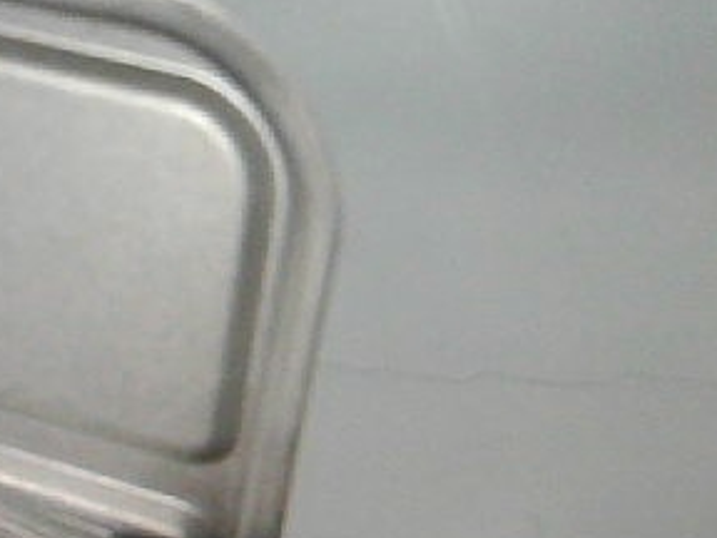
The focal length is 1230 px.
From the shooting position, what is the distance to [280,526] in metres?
0.11

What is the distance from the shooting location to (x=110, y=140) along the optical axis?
0.11 meters

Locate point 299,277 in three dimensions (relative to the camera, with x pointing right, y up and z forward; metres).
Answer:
(-0.005, -0.001, 0.114)

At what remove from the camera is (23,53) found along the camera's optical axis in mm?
115

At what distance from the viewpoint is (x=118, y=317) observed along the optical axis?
115 millimetres

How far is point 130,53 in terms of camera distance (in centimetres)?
11.2

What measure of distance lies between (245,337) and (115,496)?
20mm

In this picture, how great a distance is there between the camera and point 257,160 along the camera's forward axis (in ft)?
0.37

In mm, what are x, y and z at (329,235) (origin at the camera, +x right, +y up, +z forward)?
(-3, 3, 114)

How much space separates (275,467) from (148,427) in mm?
13

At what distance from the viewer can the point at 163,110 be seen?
113mm

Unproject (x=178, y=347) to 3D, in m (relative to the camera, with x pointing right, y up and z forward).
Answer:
(-0.017, -0.007, 0.115)

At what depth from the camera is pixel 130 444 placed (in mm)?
117

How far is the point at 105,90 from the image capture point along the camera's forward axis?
114mm
